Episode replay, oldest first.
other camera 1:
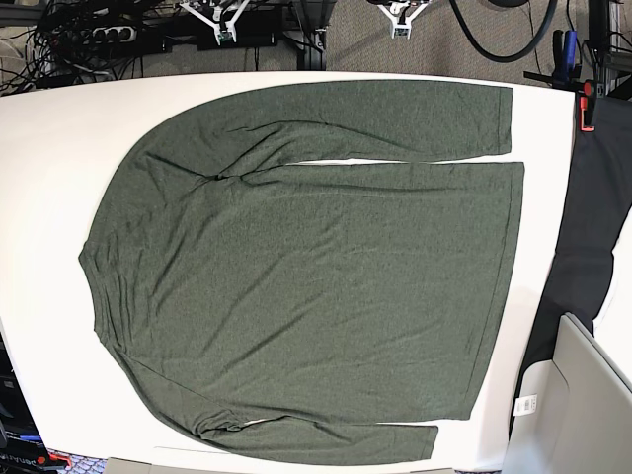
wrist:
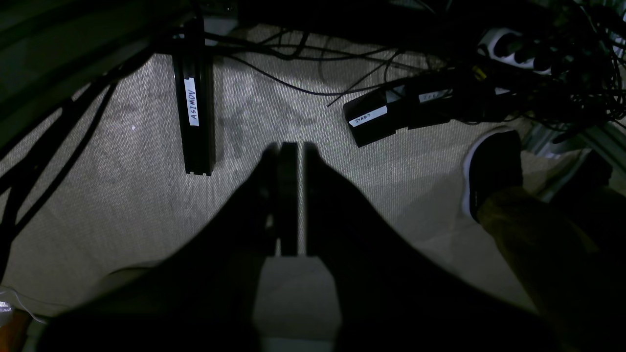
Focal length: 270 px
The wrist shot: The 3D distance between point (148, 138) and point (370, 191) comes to 59.1 cm.
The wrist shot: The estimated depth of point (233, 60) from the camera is 53.6 cm.
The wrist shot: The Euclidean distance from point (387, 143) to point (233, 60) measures 40.4 cm.
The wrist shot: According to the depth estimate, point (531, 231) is 59.2 cm from the camera.
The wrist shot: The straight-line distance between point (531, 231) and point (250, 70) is 70.3 cm.
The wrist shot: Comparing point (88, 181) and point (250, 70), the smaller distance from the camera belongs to point (250, 70).
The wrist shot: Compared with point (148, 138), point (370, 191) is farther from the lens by 13.8 cm.
